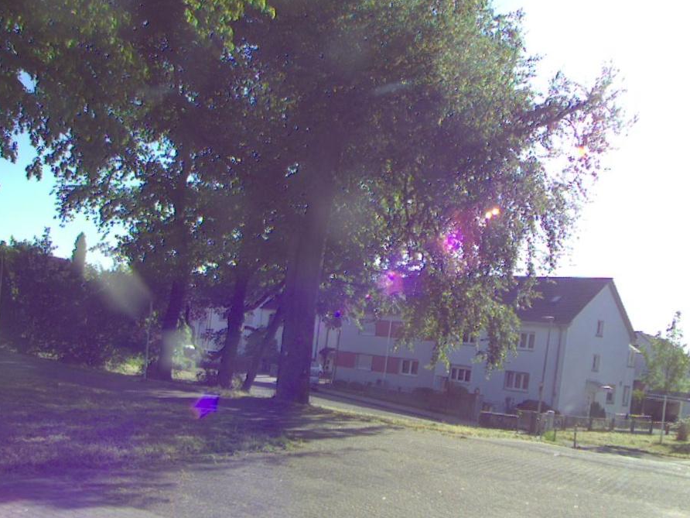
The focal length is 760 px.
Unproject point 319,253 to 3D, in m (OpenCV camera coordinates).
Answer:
(-0.66, -0.11, 19.26)

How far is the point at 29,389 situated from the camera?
1347 centimetres

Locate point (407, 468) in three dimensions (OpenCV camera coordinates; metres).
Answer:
(0.87, 2.84, 10.65)

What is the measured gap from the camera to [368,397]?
5012 cm

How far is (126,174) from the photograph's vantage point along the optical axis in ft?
92.8

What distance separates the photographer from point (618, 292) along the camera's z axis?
5432 centimetres

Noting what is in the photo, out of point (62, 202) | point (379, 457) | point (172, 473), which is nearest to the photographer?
point (172, 473)

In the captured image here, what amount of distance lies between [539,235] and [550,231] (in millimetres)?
529

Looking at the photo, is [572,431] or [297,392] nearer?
[297,392]

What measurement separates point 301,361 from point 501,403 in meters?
35.8

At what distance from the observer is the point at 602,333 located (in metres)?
53.8

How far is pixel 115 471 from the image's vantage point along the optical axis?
761 cm

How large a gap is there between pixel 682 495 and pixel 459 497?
458 cm

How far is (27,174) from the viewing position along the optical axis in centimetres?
836

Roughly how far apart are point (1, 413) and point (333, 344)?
68.0 metres

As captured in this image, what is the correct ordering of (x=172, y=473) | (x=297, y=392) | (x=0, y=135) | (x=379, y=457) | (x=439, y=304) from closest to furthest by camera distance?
1. (x=172, y=473)
2. (x=0, y=135)
3. (x=379, y=457)
4. (x=297, y=392)
5. (x=439, y=304)

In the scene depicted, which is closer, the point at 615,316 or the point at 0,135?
the point at 0,135

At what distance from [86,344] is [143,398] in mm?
16197

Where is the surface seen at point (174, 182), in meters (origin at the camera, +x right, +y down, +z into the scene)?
(-6.17, -2.64, 27.50)

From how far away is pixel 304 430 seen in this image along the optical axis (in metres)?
13.8

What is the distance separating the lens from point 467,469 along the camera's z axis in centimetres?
1135

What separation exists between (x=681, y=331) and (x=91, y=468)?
37.4 metres

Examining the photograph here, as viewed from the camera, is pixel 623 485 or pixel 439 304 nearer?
pixel 623 485
